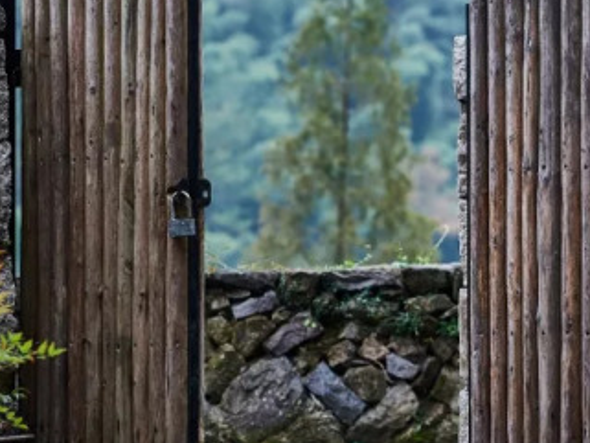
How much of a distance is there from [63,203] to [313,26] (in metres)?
30.2

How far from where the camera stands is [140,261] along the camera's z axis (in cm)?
1214

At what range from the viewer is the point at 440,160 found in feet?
186

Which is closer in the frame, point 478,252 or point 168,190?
point 168,190

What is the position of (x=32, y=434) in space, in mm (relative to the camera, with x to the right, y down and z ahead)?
(-883, 716, 12254)

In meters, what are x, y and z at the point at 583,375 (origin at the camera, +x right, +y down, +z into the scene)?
(1.11, 0.60, 14.03)

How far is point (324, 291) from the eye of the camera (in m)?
19.8

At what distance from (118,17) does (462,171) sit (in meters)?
2.94

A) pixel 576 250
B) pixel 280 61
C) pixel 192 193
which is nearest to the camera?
pixel 192 193

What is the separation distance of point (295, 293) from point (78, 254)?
24.3 feet

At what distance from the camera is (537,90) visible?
14248 millimetres

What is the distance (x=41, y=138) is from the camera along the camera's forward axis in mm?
12519

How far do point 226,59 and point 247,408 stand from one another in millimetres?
35663

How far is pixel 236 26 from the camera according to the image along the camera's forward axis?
56762 mm

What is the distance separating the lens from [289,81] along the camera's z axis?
43417 mm

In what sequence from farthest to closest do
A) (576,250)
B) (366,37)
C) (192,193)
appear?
1. (366,37)
2. (576,250)
3. (192,193)

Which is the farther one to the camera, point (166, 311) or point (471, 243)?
point (471, 243)

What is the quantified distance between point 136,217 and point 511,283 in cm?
258

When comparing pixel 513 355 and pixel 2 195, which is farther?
pixel 513 355

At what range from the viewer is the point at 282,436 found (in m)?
19.7

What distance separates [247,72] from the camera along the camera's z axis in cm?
5500

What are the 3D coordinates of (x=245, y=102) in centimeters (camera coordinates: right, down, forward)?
(-73, -176, 5383)

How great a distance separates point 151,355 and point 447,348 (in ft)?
25.3
